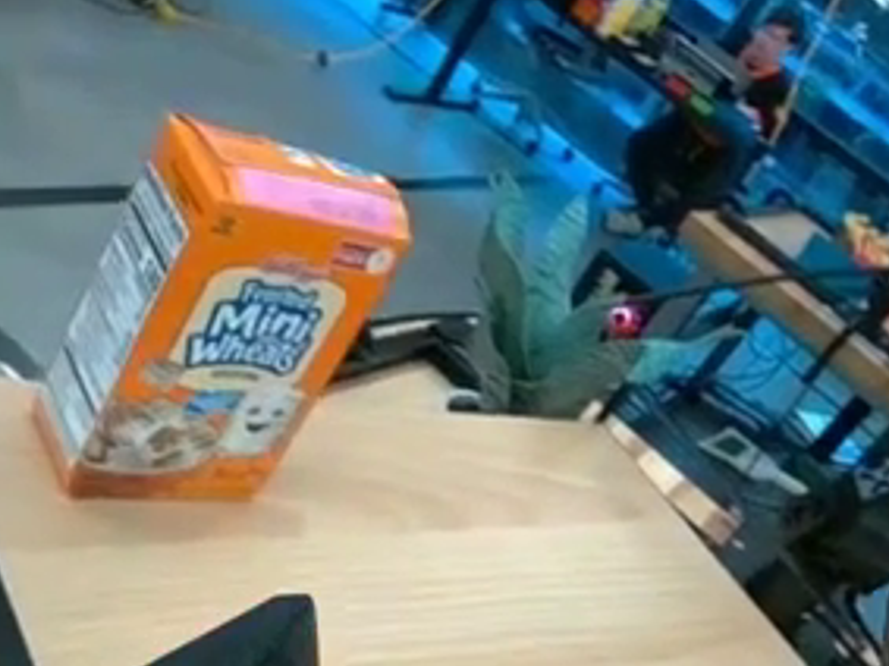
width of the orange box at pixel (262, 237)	8 cm
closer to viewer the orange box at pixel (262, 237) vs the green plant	the orange box
